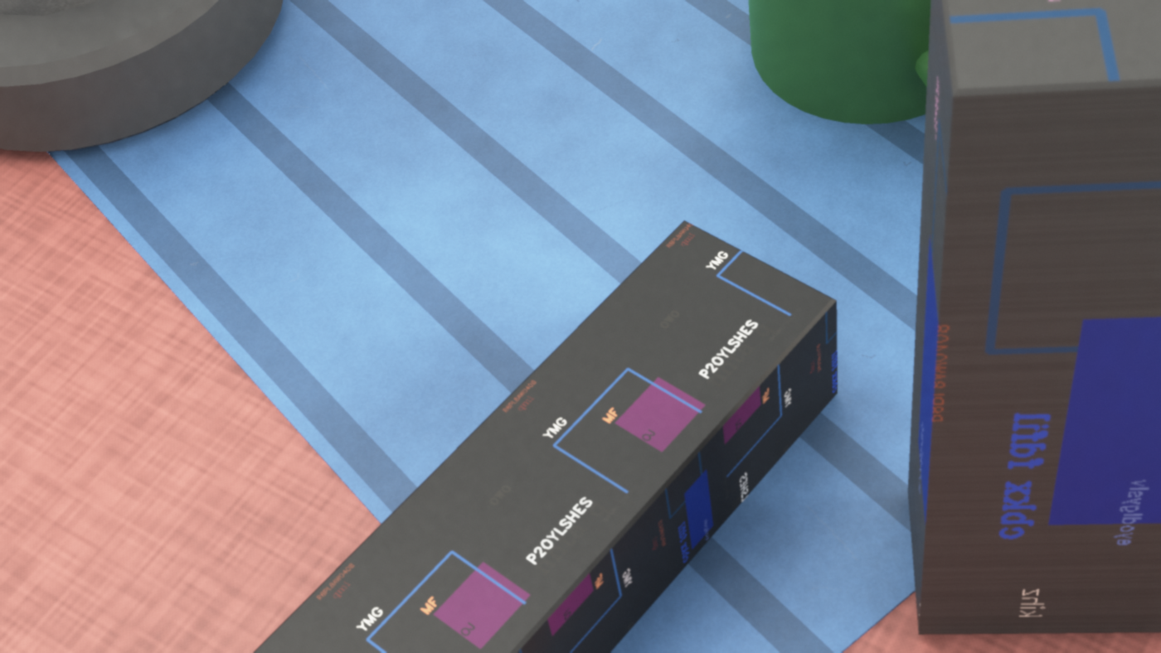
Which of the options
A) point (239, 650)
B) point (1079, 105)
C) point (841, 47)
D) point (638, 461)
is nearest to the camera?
point (1079, 105)

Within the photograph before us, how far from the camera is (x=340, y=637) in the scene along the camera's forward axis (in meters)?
0.357

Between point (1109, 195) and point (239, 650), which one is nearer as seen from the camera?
point (1109, 195)

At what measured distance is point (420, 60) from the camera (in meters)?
0.526

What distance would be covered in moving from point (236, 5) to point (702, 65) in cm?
14.3

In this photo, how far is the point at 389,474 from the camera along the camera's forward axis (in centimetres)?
42.9

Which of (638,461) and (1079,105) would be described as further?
(638,461)

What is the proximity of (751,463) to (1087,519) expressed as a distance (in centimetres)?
8.7

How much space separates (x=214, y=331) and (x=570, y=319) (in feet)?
0.324

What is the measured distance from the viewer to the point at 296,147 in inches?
20.01

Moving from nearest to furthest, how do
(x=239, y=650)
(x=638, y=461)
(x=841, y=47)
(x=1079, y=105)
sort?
(x=1079, y=105) < (x=638, y=461) < (x=239, y=650) < (x=841, y=47)

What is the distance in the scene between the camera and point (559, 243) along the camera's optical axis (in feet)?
1.545

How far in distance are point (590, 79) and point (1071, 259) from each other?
252 mm

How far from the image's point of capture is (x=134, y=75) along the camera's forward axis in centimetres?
50.0

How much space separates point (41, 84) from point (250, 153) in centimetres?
6.3

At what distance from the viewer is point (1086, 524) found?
342 millimetres

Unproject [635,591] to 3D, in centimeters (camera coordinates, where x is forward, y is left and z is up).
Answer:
(38.4, -1.2, -6.0)

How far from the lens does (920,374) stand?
1.140 feet

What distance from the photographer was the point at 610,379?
0.391 metres

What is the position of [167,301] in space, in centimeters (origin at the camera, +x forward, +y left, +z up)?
(47.7, 11.6, 0.7)

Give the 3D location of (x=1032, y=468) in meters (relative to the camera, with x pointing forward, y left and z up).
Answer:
(0.328, -0.088, -0.028)

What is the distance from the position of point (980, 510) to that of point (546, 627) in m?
0.093
